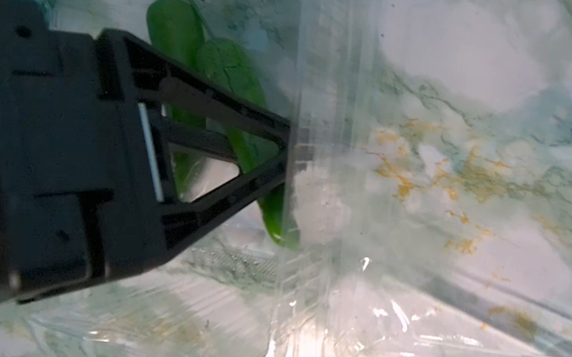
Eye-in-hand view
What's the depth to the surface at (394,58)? Its depth is about 18.8 centimetres.
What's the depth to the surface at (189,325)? Its depth is about 24.8 centimetres.
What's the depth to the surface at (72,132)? Its depth is about 14.3 centimetres.
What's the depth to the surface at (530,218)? Its depth is about 15.7 centimetres.
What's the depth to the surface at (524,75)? Its depth is about 15.8 centimetres.
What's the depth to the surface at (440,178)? Its depth is about 17.7 centimetres.
